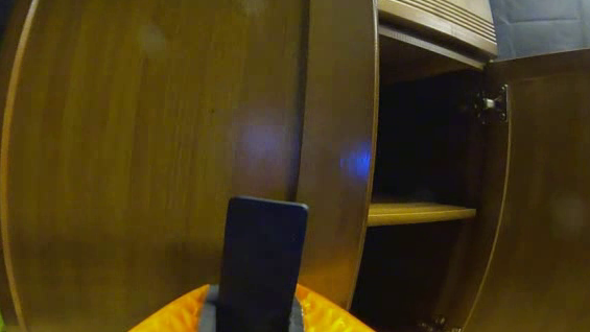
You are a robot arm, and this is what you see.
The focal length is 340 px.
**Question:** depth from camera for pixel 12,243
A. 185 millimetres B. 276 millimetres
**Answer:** A. 185 millimetres

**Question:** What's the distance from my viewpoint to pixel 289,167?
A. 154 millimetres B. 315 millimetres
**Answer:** A. 154 millimetres

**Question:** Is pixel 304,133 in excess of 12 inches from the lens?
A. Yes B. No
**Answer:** B. No

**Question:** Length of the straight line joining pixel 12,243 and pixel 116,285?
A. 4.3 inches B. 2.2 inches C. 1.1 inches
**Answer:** A. 4.3 inches

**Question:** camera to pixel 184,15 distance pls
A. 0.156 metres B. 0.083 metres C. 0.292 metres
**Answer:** A. 0.156 metres

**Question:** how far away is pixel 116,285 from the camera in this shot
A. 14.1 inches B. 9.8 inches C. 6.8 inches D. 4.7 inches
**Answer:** C. 6.8 inches

